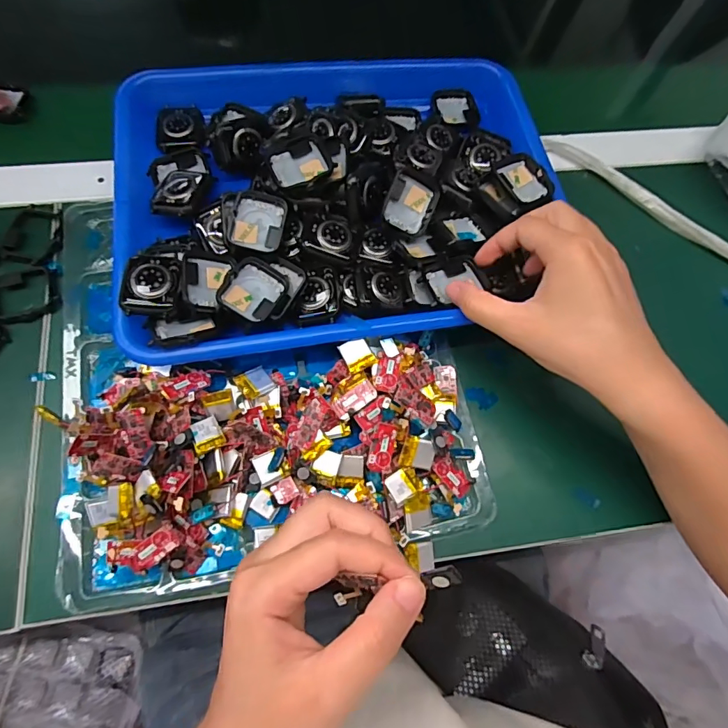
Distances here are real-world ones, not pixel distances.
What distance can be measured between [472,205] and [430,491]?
8.11 inches

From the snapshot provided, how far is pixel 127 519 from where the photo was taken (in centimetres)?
25.6

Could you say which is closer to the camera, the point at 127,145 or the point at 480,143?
the point at 127,145

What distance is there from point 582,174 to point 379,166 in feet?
0.638

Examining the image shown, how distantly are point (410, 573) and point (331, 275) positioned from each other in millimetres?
193

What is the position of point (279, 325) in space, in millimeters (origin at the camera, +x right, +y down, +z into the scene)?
(-57, -26, 301)

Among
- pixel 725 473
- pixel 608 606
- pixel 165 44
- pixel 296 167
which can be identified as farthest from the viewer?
pixel 165 44

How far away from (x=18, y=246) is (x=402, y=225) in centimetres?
28.3

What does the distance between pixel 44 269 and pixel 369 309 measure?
235 millimetres

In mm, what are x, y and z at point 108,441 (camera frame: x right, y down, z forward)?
(-151, 45, 264)

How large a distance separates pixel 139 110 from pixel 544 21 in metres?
1.700

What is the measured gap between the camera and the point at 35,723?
0.652 metres

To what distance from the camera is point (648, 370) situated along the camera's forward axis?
257 millimetres

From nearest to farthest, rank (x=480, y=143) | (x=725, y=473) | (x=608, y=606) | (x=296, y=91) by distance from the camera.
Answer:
(x=725, y=473) → (x=480, y=143) → (x=296, y=91) → (x=608, y=606)

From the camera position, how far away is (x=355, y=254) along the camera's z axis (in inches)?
12.72

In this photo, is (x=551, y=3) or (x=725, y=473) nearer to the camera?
(x=725, y=473)

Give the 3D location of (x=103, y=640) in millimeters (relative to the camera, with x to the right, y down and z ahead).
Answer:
(-399, 419, 697)

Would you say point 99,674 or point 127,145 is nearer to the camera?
point 127,145

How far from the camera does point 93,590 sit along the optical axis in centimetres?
26.4

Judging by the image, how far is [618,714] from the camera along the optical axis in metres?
0.340

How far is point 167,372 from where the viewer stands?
0.959ft

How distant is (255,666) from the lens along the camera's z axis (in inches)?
7.17

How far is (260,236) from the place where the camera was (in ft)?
1.013
